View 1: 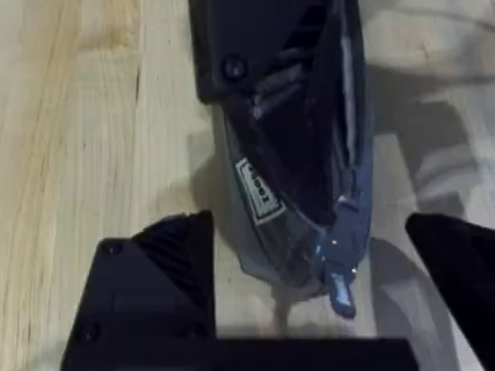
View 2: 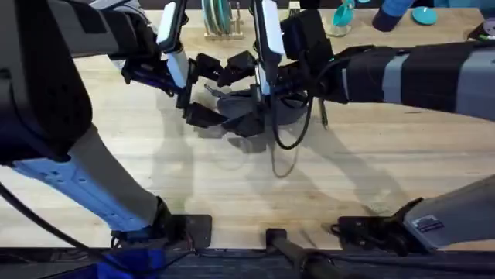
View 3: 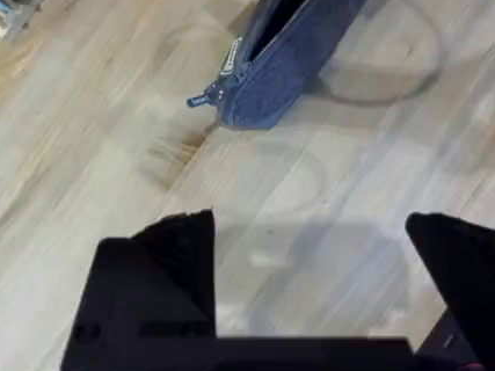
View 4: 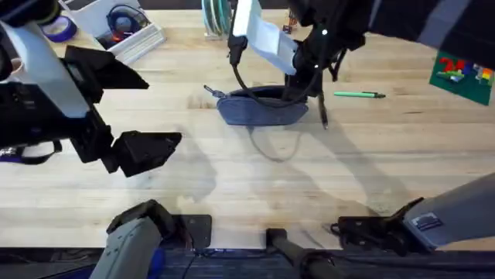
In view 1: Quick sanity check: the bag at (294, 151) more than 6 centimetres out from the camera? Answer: yes
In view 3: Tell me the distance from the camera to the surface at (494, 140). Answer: Roughly 43.5 centimetres.
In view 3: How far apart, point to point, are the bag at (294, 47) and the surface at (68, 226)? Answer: approx 29.5 centimetres
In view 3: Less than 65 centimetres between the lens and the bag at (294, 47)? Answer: yes
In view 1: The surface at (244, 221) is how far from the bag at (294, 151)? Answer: Best guess: 10.2 centimetres.
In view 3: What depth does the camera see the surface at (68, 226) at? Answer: Estimated at 44.4 centimetres.
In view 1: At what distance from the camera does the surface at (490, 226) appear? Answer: Roughly 27.1 centimetres.
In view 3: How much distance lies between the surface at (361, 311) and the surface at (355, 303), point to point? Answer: Looks like 0.9 centimetres.
